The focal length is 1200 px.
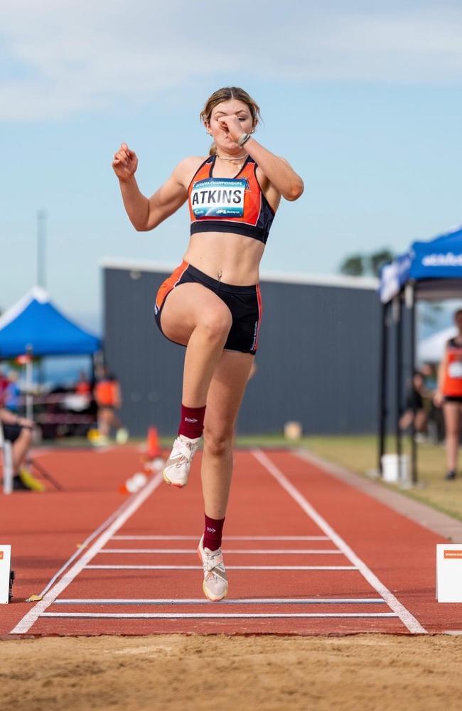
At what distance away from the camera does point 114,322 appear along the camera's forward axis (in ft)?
123

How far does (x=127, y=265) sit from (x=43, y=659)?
1305 inches

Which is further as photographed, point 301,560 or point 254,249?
point 301,560

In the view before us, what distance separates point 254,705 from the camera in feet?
12.2

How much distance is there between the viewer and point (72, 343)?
21734mm

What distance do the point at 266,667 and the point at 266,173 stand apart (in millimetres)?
2113

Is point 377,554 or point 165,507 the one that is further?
point 165,507

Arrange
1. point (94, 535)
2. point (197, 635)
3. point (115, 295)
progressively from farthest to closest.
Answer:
point (115, 295), point (94, 535), point (197, 635)

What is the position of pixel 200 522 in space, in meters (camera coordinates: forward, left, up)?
(10.79, 0.28, -1.50)

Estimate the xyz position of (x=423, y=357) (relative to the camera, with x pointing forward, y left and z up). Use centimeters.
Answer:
(3353, -537, -5)

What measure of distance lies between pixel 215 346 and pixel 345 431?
34745 millimetres

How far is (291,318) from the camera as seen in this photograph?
1544 inches

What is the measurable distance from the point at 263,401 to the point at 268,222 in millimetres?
33201

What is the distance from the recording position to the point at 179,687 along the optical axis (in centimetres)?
396

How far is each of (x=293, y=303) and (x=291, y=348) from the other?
56.8 inches

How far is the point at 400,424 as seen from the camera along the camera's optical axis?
50.0 ft

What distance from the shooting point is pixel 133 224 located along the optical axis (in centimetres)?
578

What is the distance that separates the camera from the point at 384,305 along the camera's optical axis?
53.7ft

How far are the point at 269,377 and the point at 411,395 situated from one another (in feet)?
75.6

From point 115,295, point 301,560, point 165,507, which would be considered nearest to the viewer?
point 301,560

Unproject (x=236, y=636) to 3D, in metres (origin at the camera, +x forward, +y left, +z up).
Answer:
(4.82, -0.02, -1.13)

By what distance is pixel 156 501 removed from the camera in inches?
521

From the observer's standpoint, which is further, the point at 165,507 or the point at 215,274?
the point at 165,507
